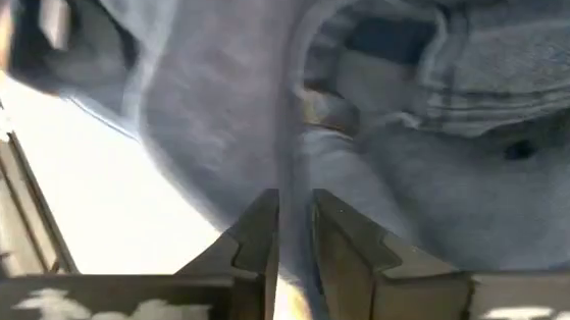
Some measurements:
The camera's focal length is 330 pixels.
- So how far away from us is point (131, 205) in this picture? Use m. Number only.
= 0.22
- Which sits closer to the camera, point (304, 28) or point (324, 221), in this frame?
= point (324, 221)
- Which of these is closer to the viewer: point (360, 64) or point (494, 296)?
= point (494, 296)
- How far would I have to move to get from point (304, 28) to point (449, 109) in a straight line? Use m. Number only.
= 0.07
- Depth estimate for point (472, 128), please. Use m. Number only.
= 0.13
- What depth would a depth sensor at the camera report for point (449, 109)? Use m. Number only.
= 0.13
